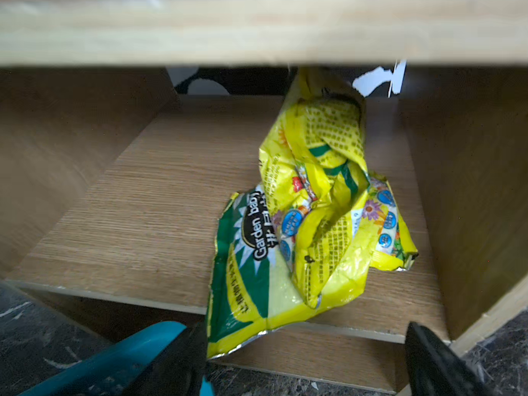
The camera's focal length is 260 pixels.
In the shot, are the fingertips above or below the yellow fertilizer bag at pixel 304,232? below
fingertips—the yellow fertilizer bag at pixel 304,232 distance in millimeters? about 45 millimeters
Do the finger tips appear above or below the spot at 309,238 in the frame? below
